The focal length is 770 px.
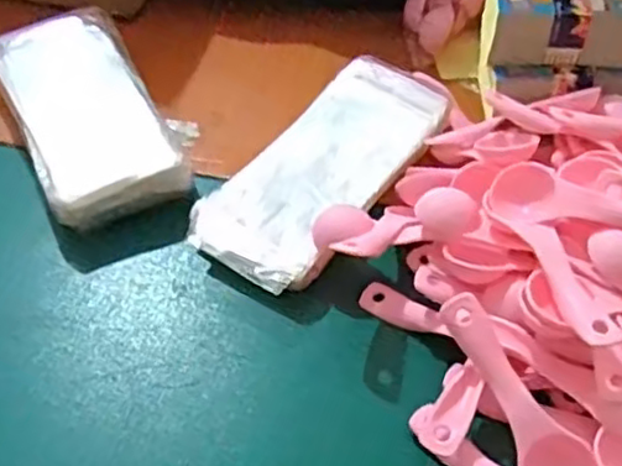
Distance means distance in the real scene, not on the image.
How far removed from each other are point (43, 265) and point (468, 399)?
257 mm

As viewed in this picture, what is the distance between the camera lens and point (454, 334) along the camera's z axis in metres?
0.39

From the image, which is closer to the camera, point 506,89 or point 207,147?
point 506,89

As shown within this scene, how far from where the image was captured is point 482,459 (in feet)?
1.25

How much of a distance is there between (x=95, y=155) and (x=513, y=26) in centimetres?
26.6

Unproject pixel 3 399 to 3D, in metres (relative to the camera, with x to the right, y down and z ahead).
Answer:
(-0.174, 0.095, 0.438)

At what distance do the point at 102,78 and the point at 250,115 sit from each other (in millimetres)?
110

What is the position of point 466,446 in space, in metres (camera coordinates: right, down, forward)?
(0.079, 0.108, 0.388)

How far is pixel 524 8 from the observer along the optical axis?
1.510 feet

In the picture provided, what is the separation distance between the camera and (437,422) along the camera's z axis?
38.6 cm

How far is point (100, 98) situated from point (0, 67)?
87 mm

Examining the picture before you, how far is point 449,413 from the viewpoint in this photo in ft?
1.26

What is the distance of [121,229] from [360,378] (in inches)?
6.87

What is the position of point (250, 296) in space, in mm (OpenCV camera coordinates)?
(-36, 38, 462)

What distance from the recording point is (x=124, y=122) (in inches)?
19.51

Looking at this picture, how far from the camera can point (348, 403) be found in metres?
0.42

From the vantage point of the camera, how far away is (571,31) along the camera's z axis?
461mm

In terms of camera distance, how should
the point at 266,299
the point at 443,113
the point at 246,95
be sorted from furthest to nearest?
the point at 246,95
the point at 443,113
the point at 266,299

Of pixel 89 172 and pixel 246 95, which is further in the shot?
pixel 246 95

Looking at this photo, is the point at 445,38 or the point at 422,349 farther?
the point at 445,38

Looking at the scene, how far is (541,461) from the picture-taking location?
0.39m

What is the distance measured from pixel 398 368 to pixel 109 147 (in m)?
0.22

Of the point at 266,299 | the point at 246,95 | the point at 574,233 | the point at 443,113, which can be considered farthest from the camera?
the point at 246,95
